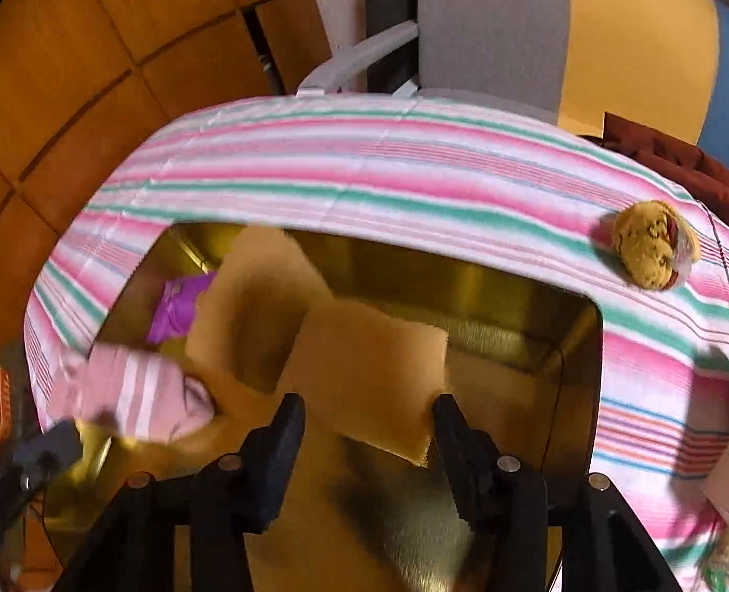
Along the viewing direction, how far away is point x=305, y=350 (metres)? about 0.132 m
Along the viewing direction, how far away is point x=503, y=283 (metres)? about 0.129 m
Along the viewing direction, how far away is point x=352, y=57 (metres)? about 0.482 m
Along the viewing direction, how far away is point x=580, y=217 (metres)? about 0.186 m
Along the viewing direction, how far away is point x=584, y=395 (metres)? about 0.098 m
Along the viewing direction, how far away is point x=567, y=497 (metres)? about 0.057 m
